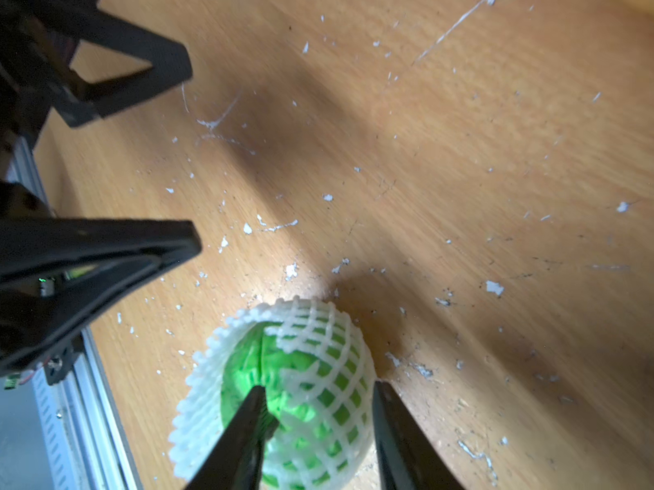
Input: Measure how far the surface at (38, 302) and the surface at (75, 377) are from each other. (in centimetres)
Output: 30.7
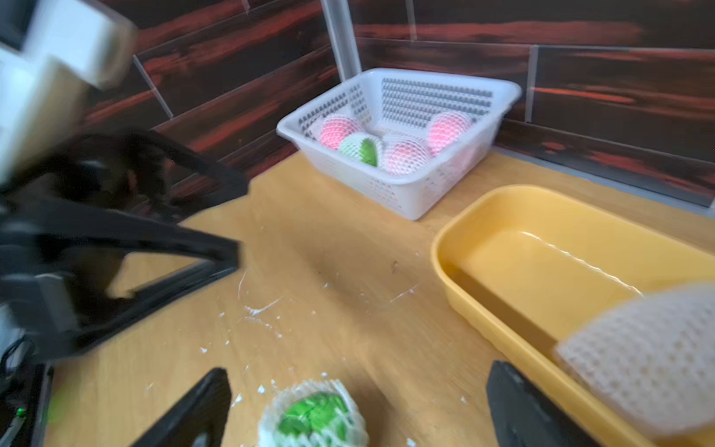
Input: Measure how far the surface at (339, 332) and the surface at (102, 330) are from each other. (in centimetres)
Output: 24.2
